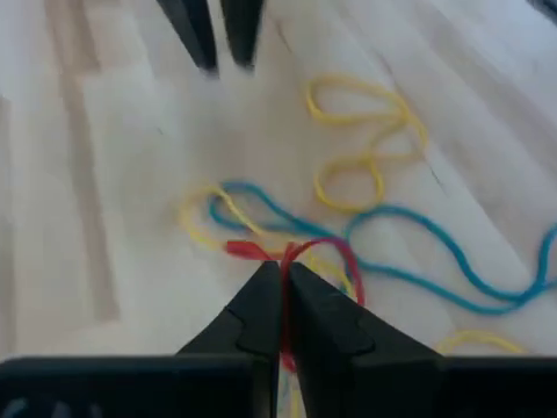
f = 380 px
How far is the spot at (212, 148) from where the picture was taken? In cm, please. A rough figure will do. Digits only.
20
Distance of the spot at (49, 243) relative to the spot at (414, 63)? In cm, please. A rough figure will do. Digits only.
23
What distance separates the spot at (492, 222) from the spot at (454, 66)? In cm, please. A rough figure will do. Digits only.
11
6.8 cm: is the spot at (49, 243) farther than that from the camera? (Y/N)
Y.
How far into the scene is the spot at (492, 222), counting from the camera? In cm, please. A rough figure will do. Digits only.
19
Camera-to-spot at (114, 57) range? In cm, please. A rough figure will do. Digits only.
23
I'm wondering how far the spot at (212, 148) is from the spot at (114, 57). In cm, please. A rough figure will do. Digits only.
10
